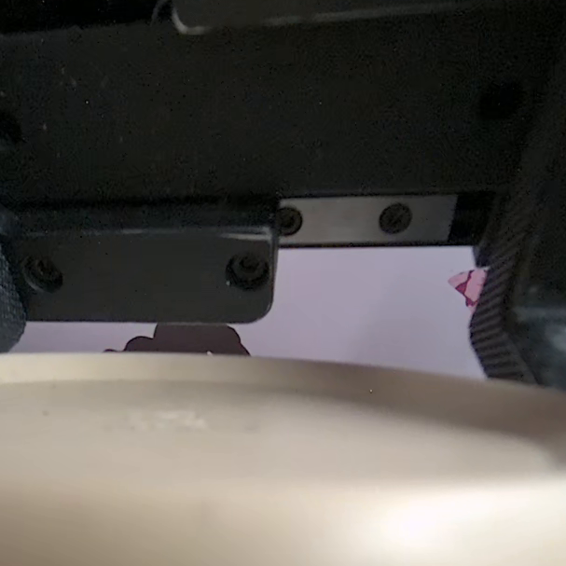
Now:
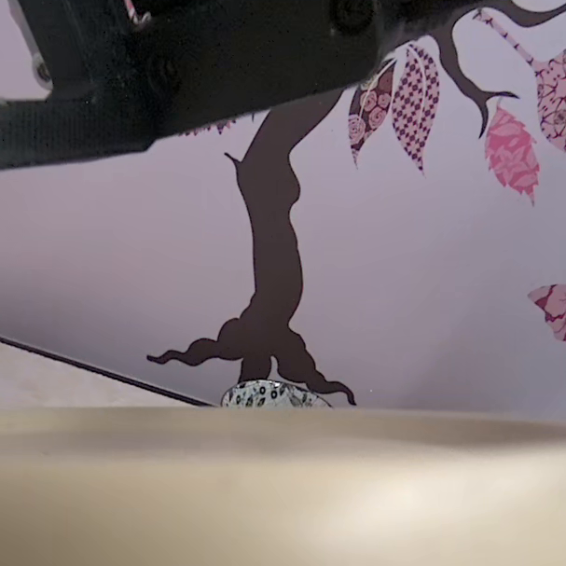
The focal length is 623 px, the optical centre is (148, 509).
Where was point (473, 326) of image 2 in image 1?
[398, 312]
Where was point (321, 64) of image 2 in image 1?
moved
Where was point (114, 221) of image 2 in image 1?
hidden
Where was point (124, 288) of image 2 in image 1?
hidden
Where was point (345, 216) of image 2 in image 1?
hidden
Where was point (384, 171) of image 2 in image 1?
hidden
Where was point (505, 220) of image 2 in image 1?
hidden
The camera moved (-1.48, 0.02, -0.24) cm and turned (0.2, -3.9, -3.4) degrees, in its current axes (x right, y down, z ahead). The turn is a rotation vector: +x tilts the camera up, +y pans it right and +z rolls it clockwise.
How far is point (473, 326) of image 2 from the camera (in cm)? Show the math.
Match in image 1: (398, 312)
Lens distortion: small, but non-square pixels can throw off triangulation
Depth ≈ 65.0 cm
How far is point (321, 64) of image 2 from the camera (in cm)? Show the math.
Match in image 1: it moved, so can't triangulate
Depth ≈ 11.8 cm
